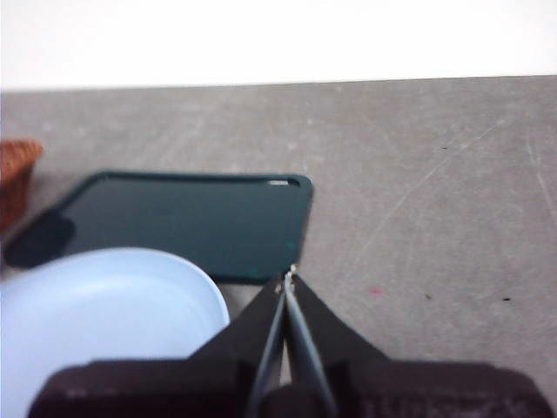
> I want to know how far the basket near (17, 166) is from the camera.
377 mm
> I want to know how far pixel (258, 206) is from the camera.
390 mm
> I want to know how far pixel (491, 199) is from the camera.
381 mm
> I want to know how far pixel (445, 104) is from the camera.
601 mm
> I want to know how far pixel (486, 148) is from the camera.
471 mm
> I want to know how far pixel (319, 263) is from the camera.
327 mm
